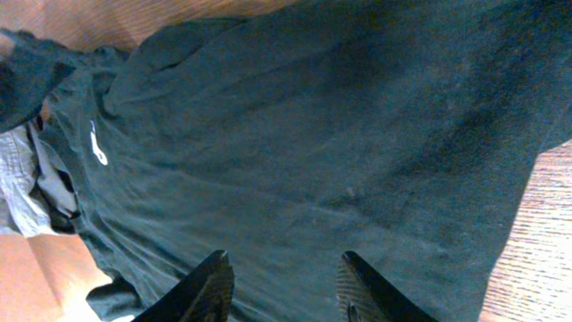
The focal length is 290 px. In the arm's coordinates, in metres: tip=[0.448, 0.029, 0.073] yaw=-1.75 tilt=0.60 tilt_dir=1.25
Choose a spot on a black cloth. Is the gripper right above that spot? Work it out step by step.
Black cloth: pixel (326, 128)
Where the gripper would land: (366, 182)
Error right in the image ≈ -0.026 m
Error up in the image ≈ 0.026 m
Image right, in the arm's axes = (cos(yaw), sin(yaw)) = (cos(-1.75), sin(-1.75)) = (-0.178, -0.984)
Image up, in the arm's axes = (-sin(yaw), cos(yaw)) = (0.984, -0.178)
Move = error right · image right + error up · image up = -0.026 · (-0.178, -0.984) + 0.026 · (0.984, -0.178) = (0.030, 0.021) m
New position = tip + move = (0.448, 0.029) + (0.030, 0.021) = (0.478, 0.050) m
Length of the move = √(0.030² + 0.021²) = 0.037 m
Lined up (within 0.02 m)? 0.037 ≥ 0.02, so no
